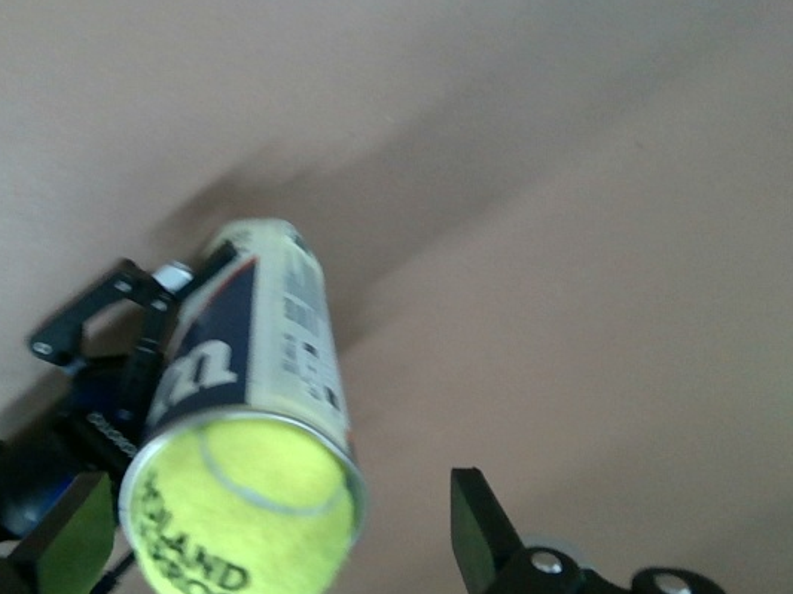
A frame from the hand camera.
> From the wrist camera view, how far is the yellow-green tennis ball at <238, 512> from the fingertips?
18 mm.
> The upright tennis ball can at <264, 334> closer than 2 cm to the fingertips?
Nope.
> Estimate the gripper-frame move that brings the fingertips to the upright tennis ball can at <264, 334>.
9 mm to the left, 32 mm up and 45 mm forward.
